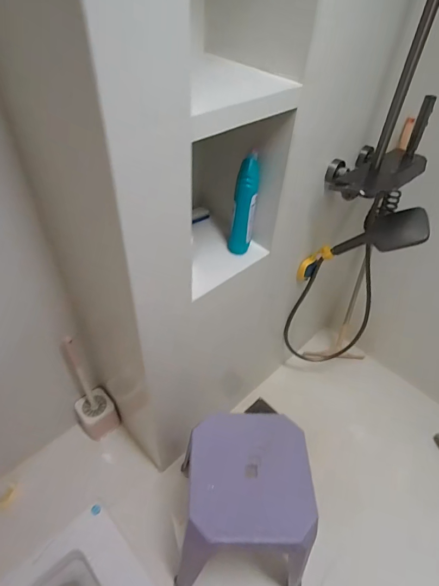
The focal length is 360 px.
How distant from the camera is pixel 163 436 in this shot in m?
1.265

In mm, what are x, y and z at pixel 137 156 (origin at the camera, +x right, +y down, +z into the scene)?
(-114, -190, 509)

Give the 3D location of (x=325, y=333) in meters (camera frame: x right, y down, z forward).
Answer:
(0.498, 0.190, 1.710)

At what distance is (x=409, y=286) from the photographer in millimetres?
1350

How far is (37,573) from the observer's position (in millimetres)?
1096

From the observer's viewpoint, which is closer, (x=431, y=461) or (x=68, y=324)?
(x=68, y=324)

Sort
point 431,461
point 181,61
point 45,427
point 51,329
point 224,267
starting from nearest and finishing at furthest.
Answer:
point 181,61 → point 224,267 → point 51,329 → point 45,427 → point 431,461

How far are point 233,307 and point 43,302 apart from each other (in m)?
0.595

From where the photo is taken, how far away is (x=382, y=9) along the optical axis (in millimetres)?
783

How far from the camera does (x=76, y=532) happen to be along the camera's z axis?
1.157m

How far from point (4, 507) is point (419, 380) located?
152.5 centimetres

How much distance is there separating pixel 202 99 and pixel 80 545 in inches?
51.63

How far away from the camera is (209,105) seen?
1.980ft

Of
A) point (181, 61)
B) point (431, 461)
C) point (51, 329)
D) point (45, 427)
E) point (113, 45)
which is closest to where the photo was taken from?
point (113, 45)

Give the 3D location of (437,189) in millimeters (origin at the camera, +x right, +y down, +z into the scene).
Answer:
(748, -356, 1252)

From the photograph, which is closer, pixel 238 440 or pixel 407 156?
pixel 238 440

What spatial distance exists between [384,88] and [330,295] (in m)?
0.870

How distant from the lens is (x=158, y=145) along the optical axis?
0.521 metres

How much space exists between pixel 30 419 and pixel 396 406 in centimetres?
141.2

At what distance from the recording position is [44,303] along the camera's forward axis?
1.075 m

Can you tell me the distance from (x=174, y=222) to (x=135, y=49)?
0.818 feet

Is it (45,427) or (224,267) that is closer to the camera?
(224,267)

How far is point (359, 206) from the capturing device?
1.259 metres
